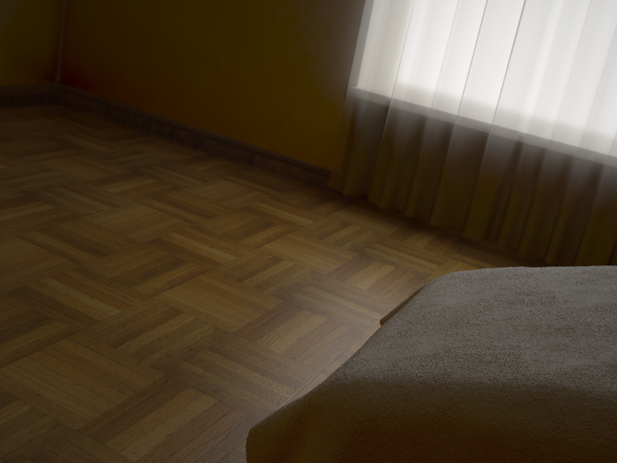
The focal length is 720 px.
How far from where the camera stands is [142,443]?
1.41 metres

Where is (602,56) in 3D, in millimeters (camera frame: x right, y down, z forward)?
(1028, -611, 2422)

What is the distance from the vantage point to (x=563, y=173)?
2.58 metres

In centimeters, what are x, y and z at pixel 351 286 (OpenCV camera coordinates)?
(14, 17, 225)

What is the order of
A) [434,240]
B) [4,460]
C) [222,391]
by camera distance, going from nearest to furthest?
[4,460] → [222,391] → [434,240]

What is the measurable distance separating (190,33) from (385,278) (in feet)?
5.40

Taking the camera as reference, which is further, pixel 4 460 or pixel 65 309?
pixel 65 309

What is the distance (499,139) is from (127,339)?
5.12 ft

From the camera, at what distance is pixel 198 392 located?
62.8 inches

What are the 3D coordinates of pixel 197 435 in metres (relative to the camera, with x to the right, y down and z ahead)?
(-0.22, 0.40, 1.46)

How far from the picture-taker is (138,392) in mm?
1559

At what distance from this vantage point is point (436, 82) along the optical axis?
8.93 feet

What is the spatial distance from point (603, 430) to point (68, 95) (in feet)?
11.3

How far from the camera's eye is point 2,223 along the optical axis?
7.33 ft

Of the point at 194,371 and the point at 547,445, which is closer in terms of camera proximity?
the point at 547,445

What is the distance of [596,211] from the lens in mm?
2518

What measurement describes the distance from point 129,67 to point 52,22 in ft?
1.61

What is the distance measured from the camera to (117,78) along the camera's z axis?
3581mm

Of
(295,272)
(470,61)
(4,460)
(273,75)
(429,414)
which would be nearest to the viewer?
(429,414)

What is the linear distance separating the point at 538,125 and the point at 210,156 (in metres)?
1.51

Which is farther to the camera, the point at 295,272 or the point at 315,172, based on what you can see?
the point at 315,172

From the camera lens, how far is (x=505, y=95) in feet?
8.45

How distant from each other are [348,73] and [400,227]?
0.69 metres
